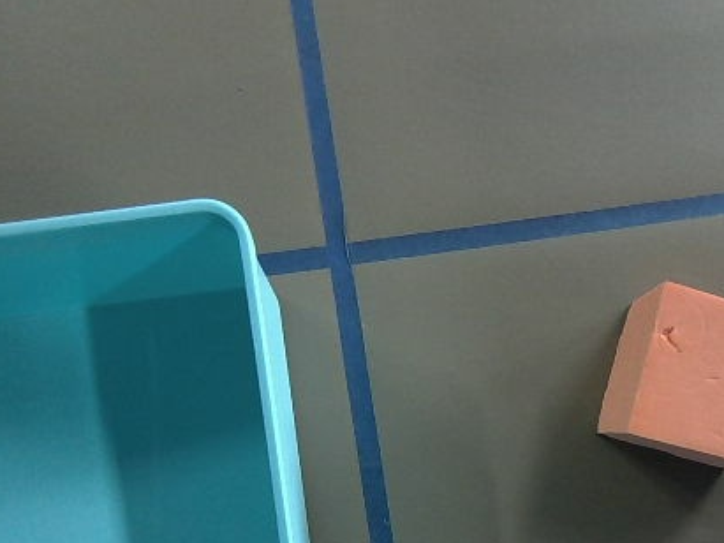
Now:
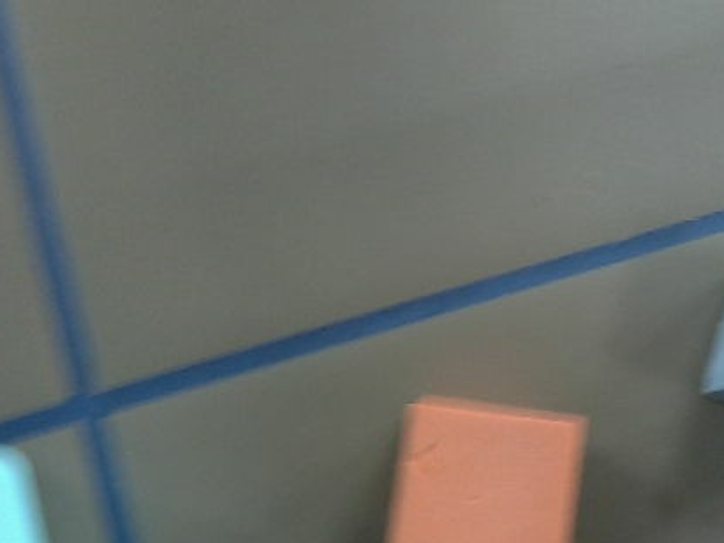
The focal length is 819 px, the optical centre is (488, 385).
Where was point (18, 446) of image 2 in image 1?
[275, 278]
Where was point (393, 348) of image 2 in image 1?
[625, 244]
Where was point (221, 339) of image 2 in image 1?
[472, 211]
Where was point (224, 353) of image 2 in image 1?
[473, 224]
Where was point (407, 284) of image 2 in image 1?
[646, 188]
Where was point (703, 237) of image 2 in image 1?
out of view
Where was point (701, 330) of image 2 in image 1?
out of view
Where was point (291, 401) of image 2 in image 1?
[526, 278]
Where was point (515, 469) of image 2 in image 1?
out of view
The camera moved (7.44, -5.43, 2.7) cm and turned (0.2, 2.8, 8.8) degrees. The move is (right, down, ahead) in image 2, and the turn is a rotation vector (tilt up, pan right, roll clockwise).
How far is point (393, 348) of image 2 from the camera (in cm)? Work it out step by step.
In image 1: (625, 244)
Lens distortion: small
With the camera's turn undone = (625, 244) rotated by (-0.2, -2.8, -8.8) degrees = (562, 232)
Shift in x = 562 − 393 = 169 px
Pixels from centre = 562 − 488 = 74 px
Depth = (focal length × move right − pixels from centre × move ahead) ÷ shift = (819 × 7.44 − 74 × 2.7) ÷ 169 = (6093.36 − 199.8) ÷ 169 = 5893.56 ÷ 169 = 34.9 cm
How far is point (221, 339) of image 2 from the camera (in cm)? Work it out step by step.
In image 1: (472, 211)
Lens distortion: small
With the camera's turn undone = (472, 211) rotated by (-0.2, -2.8, -8.8) degrees = (406, 221)
Shift in x = 406 − 221 = 185 px
Pixels from centre = 406 − 488 = -82 px
Depth = (focal length × move right − pixels from centre × move ahead) ÷ shift = (819 × 7.44 − (-82) × 2.7) ÷ 185 = (6093.36 − (-221.4)) ÷ 185 = 6314.76 ÷ 185 = 34.1 cm
